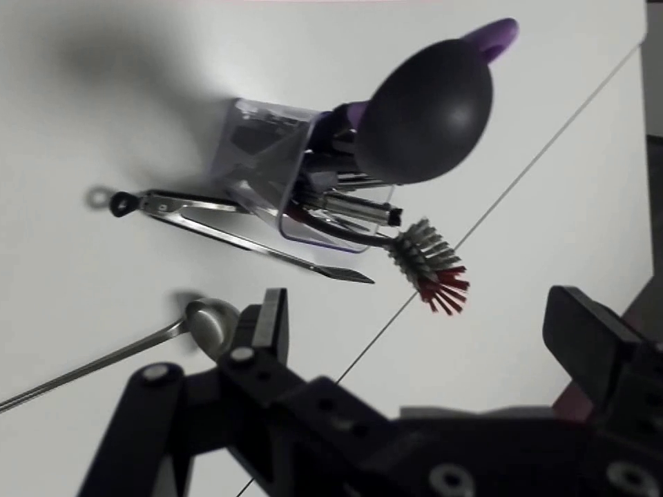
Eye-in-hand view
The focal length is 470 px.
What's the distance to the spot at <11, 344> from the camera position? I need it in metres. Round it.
0.44 m

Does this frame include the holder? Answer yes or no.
Yes

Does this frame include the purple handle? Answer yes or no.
Yes

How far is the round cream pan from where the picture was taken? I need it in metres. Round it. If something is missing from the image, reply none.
none

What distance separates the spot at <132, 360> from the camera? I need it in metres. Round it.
0.51 m

